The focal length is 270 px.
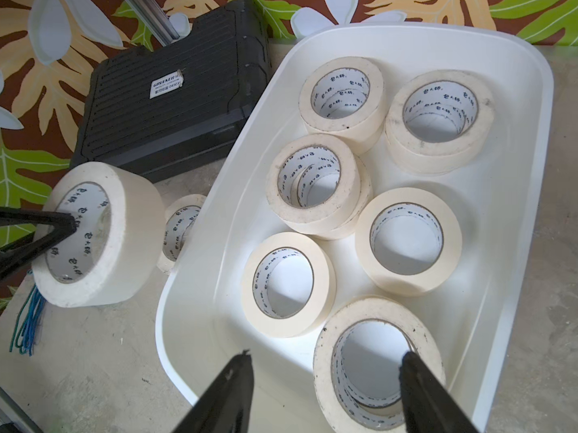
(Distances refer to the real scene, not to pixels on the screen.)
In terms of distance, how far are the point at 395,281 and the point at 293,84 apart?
297mm

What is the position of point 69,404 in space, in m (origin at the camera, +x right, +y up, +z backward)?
(-0.313, -0.253, -0.439)

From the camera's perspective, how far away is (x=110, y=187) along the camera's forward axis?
247 millimetres

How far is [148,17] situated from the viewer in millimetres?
675

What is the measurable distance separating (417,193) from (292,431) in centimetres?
27.0

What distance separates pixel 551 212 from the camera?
0.910ft

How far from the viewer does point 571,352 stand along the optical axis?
9.25 inches

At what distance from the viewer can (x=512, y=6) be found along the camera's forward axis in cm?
34.6

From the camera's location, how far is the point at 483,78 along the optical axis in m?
0.316

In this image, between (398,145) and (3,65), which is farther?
(3,65)

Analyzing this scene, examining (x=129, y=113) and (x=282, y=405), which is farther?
(x=129, y=113)

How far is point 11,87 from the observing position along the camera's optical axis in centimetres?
53.7

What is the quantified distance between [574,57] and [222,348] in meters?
0.593

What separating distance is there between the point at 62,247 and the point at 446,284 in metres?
0.385

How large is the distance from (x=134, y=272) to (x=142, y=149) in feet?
0.910

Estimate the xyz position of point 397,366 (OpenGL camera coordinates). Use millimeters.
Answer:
(120, -153, -285)

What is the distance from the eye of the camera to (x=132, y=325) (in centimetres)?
44.4

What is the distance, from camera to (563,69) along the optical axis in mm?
323

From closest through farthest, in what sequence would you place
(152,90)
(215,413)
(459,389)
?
(215,413), (459,389), (152,90)

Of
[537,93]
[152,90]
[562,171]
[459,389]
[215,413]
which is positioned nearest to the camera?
[215,413]

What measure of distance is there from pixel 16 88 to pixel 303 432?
695 millimetres

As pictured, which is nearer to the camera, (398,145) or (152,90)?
(398,145)

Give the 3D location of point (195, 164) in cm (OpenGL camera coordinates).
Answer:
(-15.7, 8.4, -49.2)
